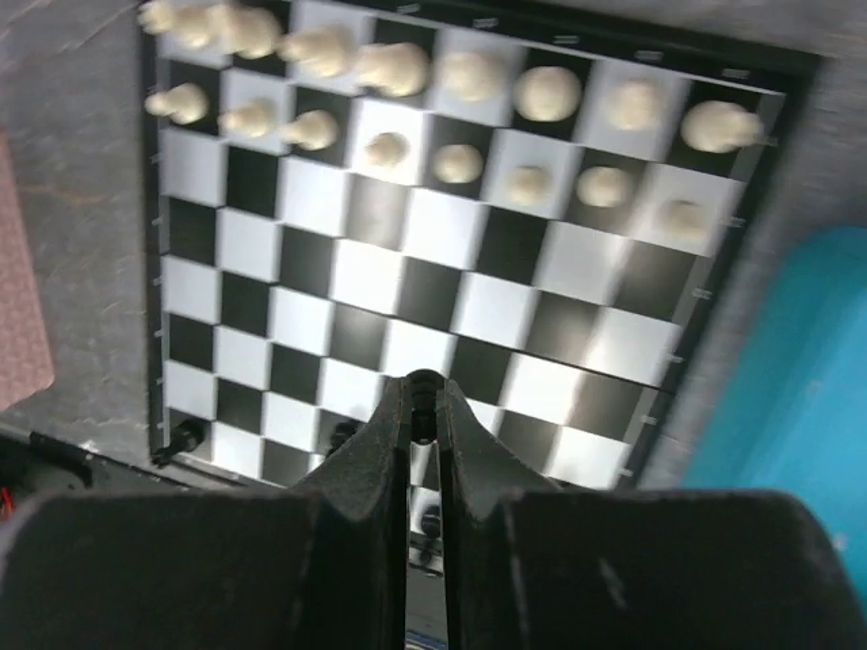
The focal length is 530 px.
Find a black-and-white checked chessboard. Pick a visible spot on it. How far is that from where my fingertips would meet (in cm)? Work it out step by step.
Where the fingertips would meet: at (423, 390), depth ≈ 14.9 cm
Black-and-white checked chessboard: at (314, 276), depth ≈ 26.1 cm
Ahead = object depth - fingertip depth = 26.1 - 14.9 = 11.2 cm
Right of the fingertips ≈ -5.5 cm
Down from the fingertips ≈ -4.2 cm
Total distance = √(ahead² + right² + down²) = √(11.2² + (-5.5)² + (-4.2)²) = 13.2 cm
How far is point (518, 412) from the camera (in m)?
0.26
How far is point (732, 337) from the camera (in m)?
0.24
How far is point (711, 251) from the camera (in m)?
0.22
